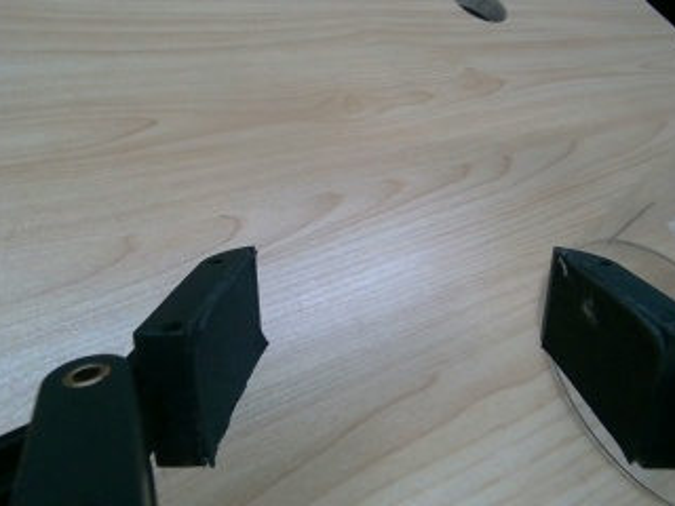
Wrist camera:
(1) Tell me the distance between the camera and the surface at x=589, y=157.
A. 8 cm
B. 15 cm
C. 30 cm
Solution: C
(2) Compare the depth of the surface at x=378, y=471 and the surface at x=79, y=458; which is closer to the camera?
A. the surface at x=79, y=458
B. the surface at x=378, y=471
Solution: A
(3) Distance of the surface at x=32, y=148 from the lens?
A. 19 cm
B. 11 cm
Solution: A
(4) Checking: how far is the surface at x=488, y=407 from my camera right now?
A. 29 cm
B. 18 cm
Solution: B
(5) i need the depth for the surface at x=321, y=157
A. 23 cm
B. 11 cm
Solution: A
